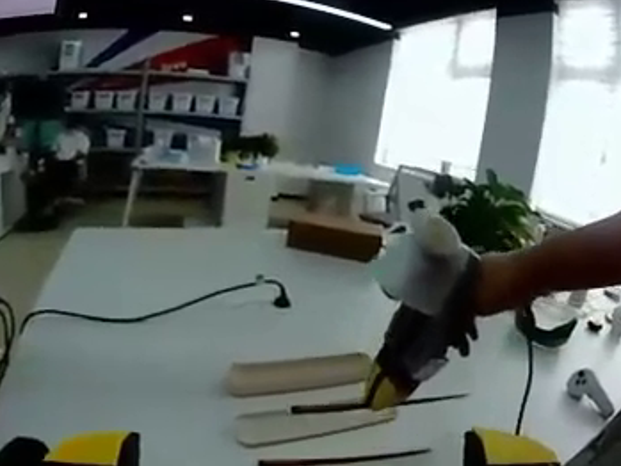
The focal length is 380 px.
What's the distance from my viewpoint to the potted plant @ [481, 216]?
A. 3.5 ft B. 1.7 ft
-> A. 3.5 ft
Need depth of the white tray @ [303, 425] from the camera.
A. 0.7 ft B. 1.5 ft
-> B. 1.5 ft
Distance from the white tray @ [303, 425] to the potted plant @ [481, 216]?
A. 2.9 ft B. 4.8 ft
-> A. 2.9 ft
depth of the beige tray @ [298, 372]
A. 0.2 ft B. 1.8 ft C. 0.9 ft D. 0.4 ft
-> B. 1.8 ft
